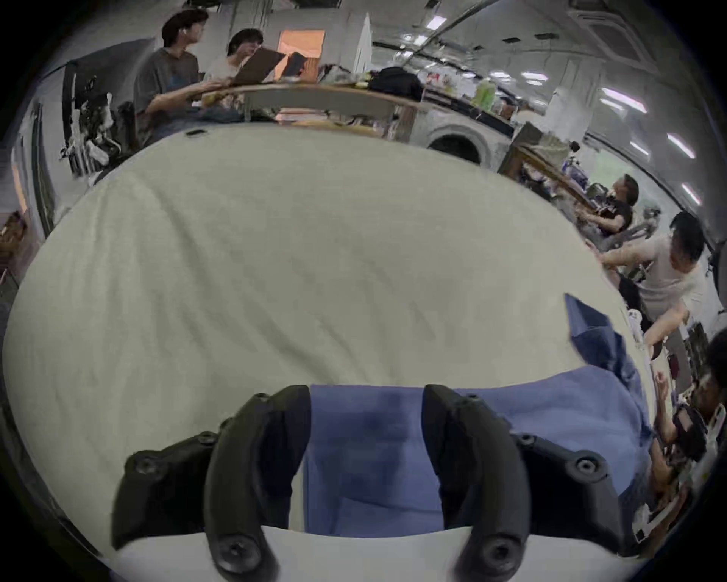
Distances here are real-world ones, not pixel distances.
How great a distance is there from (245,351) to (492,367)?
0.201 meters

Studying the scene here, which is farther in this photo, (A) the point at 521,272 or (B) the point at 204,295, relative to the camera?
(A) the point at 521,272

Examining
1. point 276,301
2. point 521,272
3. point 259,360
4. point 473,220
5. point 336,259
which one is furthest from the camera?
point 473,220

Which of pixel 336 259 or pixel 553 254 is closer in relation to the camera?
pixel 336 259

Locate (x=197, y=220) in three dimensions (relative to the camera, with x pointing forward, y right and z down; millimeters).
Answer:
(197, -198, -84)

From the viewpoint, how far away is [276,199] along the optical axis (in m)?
0.249

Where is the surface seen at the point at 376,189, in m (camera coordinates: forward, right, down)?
(0.318, 0.020, -0.162)

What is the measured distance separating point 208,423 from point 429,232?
302 millimetres

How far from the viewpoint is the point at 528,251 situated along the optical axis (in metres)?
0.326

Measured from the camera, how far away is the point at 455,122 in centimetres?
83.2

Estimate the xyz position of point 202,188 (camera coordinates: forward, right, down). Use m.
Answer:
(0.240, -0.241, -0.154)

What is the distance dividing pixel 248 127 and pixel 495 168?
1.302m

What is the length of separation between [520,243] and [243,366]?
1.509ft

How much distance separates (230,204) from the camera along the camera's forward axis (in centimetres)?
22.7

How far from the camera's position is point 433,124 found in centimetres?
86.4

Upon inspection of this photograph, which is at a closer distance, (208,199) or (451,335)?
(451,335)

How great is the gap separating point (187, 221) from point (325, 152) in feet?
1.080

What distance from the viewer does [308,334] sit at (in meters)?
0.151

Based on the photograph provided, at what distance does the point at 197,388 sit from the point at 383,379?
0.428 ft

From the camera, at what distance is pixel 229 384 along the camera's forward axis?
0.116 meters

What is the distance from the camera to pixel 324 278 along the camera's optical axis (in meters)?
0.186

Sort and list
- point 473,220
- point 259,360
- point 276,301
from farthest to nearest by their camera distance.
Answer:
point 473,220 > point 276,301 > point 259,360

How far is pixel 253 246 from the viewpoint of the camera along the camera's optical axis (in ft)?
0.629
